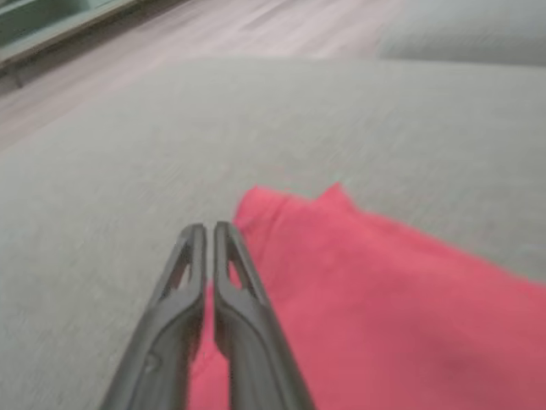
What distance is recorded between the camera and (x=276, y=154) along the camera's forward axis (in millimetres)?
287

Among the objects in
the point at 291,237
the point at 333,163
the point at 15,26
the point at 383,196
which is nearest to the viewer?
the point at 291,237

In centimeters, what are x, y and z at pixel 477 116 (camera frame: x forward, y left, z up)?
(28.6, -12.8, 5.6)

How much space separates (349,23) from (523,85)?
144.9 cm

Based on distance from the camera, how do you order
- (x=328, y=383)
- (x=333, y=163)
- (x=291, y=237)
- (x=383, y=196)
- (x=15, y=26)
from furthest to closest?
(x=15, y=26) > (x=333, y=163) > (x=383, y=196) > (x=291, y=237) > (x=328, y=383)

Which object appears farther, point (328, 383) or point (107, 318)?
point (107, 318)

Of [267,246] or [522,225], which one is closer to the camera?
[267,246]

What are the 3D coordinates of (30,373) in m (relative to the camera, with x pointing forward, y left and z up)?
(0.191, 0.120, -0.085)

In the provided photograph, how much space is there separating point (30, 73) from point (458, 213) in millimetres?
2401

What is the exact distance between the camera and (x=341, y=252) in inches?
5.94

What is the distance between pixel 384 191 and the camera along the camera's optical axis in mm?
237

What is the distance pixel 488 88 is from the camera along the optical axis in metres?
0.319

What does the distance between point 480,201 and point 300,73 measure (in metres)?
0.239

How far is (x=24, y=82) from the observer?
1947 millimetres

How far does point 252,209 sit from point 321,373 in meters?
0.065

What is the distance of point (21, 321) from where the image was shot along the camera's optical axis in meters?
0.217

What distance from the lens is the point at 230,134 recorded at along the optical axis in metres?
0.324

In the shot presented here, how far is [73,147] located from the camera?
374mm

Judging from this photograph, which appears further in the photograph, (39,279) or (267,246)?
(39,279)

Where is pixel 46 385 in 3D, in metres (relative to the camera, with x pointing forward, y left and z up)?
(0.185, 0.108, -0.087)

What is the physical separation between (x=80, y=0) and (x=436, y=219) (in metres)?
2.336

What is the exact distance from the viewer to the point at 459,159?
0.249 metres

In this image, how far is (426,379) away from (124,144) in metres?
0.303
